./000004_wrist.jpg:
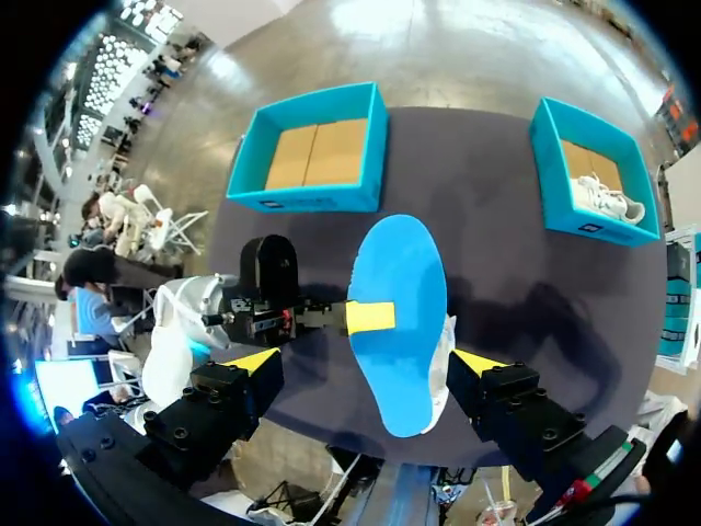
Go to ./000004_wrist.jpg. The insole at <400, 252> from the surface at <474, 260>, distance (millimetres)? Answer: Approximately 335 mm.
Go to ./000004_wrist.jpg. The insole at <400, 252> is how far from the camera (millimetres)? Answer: Approximately 199 mm.
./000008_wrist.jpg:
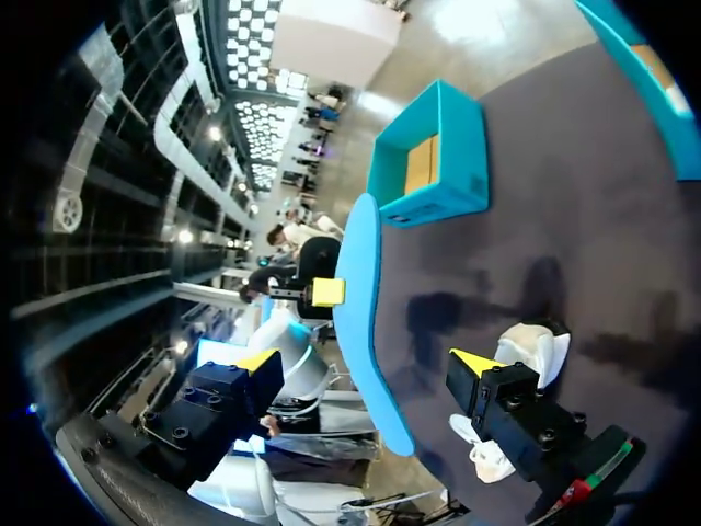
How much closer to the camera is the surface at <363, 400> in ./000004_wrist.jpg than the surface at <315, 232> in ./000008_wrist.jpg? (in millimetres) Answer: 2079 mm.
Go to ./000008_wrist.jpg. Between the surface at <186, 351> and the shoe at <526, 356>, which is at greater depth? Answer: The surface at <186, 351>.
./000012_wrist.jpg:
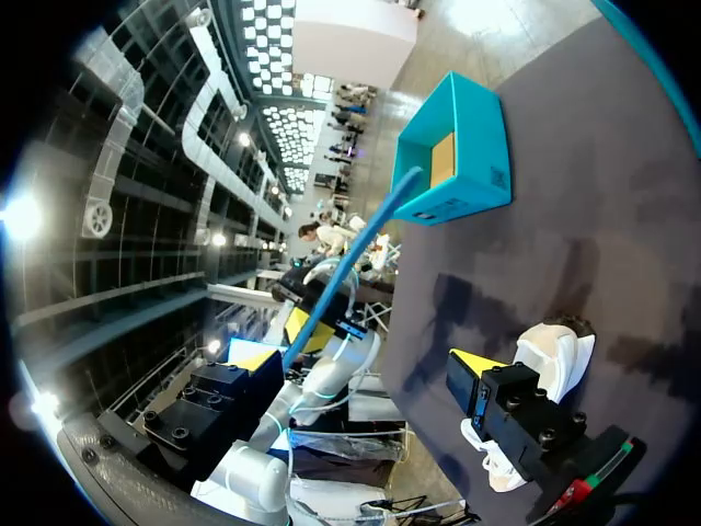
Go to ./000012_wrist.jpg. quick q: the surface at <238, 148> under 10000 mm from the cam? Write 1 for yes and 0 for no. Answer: 1
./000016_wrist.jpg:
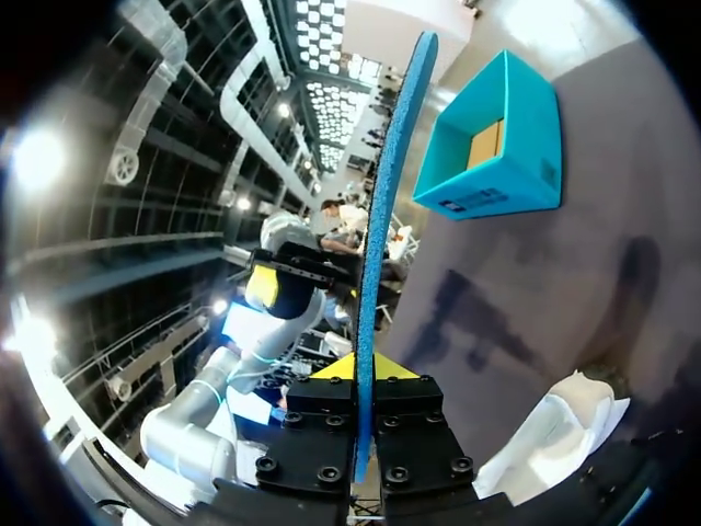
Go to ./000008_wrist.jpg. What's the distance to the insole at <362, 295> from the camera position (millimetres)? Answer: Approximately 170 mm.
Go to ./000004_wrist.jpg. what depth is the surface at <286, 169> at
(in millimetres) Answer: Approximately 610 mm.
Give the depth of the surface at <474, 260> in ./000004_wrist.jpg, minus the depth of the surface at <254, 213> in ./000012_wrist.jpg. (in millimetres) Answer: -6521 mm.
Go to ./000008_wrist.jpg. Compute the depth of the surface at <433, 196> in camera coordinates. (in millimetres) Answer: Approximately 422 mm.
